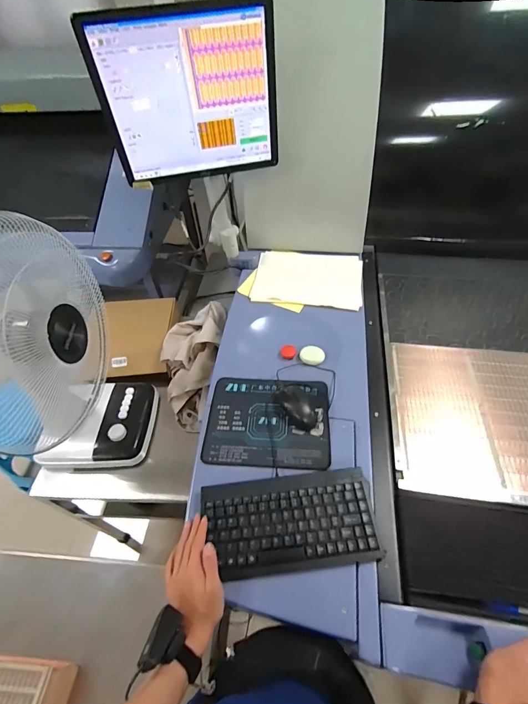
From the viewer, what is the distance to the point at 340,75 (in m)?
0.847

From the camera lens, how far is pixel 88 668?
2.333 feet

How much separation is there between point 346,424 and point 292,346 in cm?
25.3

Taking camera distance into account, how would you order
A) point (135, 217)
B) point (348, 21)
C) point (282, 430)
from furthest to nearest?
point (135, 217) → point (348, 21) → point (282, 430)

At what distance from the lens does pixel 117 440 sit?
0.954 meters

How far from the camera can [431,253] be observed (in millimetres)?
1369

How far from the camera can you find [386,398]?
749 millimetres

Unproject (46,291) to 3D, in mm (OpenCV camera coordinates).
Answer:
(-516, -142, 816)

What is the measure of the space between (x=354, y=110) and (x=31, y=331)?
937 mm

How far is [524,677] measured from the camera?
1.449 ft

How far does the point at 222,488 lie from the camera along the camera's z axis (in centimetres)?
61.7

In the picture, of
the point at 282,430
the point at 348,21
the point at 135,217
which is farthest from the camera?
the point at 135,217

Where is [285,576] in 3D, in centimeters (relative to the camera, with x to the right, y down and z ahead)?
(3.4, 36.2, 54.7)

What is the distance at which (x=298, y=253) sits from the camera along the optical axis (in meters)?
1.124

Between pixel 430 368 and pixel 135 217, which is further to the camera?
pixel 135 217

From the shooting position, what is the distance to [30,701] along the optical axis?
2.009 ft

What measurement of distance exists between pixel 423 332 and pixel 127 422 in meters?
0.847

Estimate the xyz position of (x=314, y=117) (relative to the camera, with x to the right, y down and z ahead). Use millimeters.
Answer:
(135, -622, 909)

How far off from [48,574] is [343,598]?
677 mm

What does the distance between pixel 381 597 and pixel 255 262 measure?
88.9 centimetres

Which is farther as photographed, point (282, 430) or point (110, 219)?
point (110, 219)

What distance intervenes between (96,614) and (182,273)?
180.4cm

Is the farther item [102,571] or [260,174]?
[260,174]
